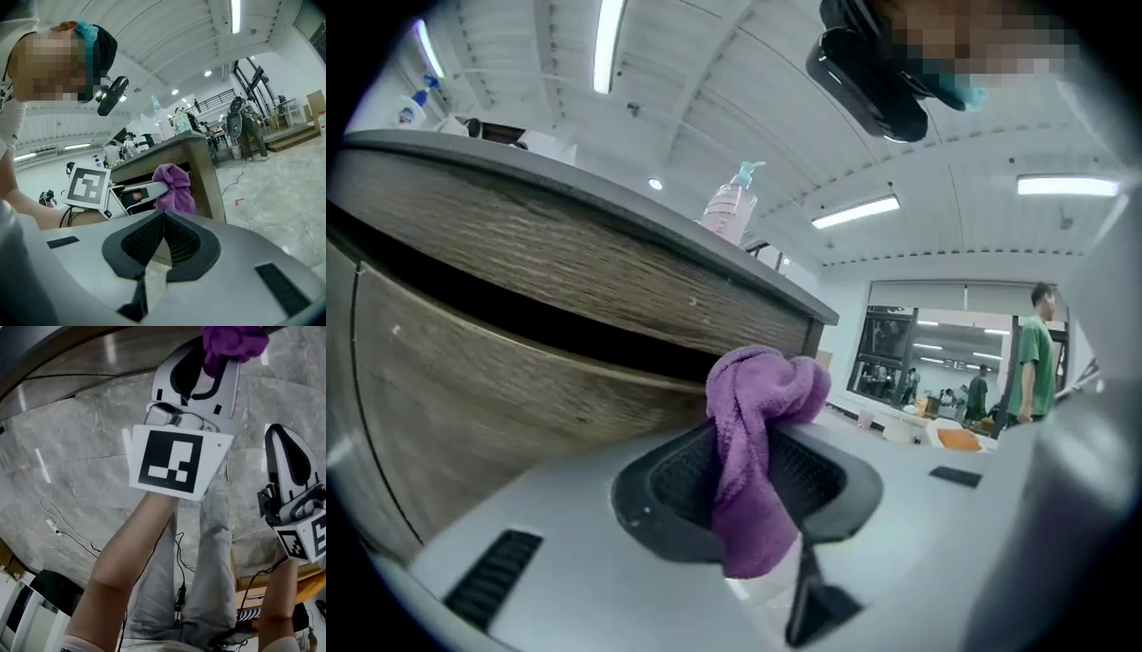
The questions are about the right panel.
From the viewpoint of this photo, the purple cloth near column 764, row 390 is 8.9 centimetres away.
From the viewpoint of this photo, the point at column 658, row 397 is 10.4 centimetres away.
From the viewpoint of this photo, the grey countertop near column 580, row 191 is 6.4 centimetres away.
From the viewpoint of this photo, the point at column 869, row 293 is 331.5 centimetres away.
